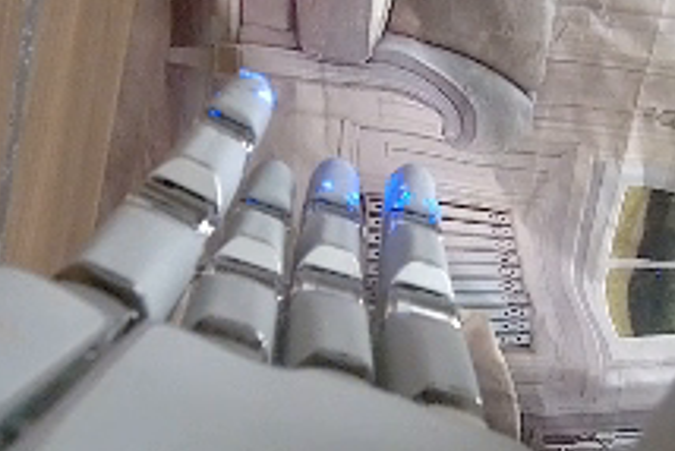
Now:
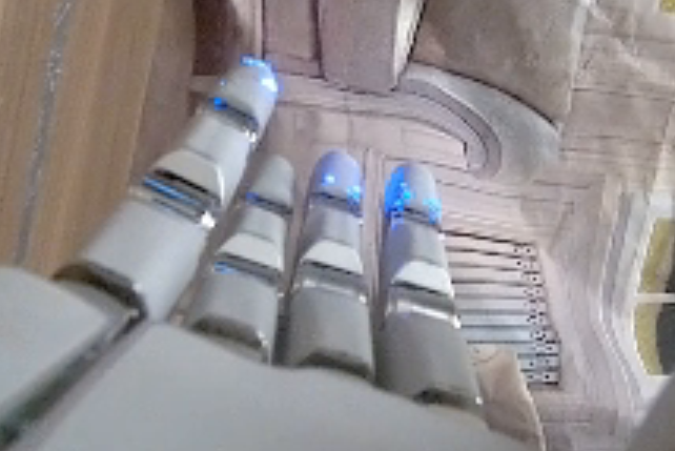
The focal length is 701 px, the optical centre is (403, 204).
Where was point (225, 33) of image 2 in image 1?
[201, 3]
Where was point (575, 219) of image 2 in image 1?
[549, 187]
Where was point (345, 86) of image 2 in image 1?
[322, 58]
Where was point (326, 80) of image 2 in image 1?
[303, 51]
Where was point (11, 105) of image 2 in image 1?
out of view
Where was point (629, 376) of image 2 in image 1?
[600, 340]
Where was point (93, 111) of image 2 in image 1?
[69, 86]
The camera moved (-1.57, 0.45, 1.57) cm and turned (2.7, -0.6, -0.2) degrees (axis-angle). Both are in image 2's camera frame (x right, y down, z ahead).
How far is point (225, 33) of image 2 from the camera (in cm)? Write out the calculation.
Same point in image 1: (201, 3)
Lens distortion: small, but non-square pixels can throw off triangulation
Estimated depth ~ 60.4 cm
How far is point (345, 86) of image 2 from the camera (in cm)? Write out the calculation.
Same point in image 1: (322, 58)
Lens distortion: small, but non-square pixels can throw off triangulation
Estimated depth ~ 63.3 cm
